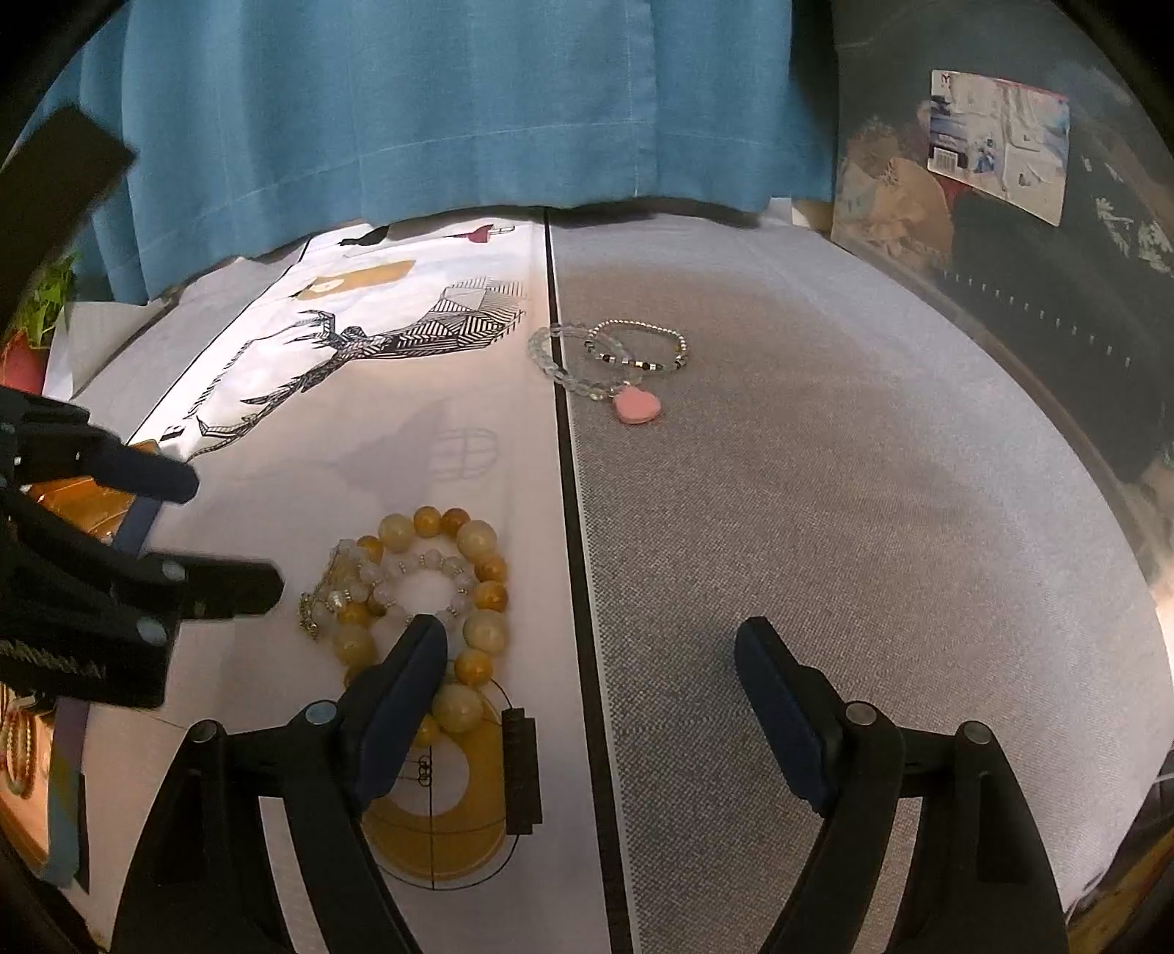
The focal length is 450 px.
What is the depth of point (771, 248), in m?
0.389
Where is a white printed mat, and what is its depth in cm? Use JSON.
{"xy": [412, 439], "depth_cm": 18.0}
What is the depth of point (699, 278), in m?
0.310
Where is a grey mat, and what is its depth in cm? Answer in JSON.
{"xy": [843, 514], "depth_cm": 15.1}
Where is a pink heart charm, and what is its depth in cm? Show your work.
Location: (636, 406)
Edge pixels: (611, 405), (661, 405)
Apparent size = 661 - 611 = 50 px
True size: about 2.1 cm
Distance from the camera = focal length * true size / apparent size = 450 * 2.1 / 50 = 18.9 cm
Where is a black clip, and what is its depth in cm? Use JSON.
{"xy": [523, 770], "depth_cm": 9.7}
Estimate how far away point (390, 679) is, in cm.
8.1
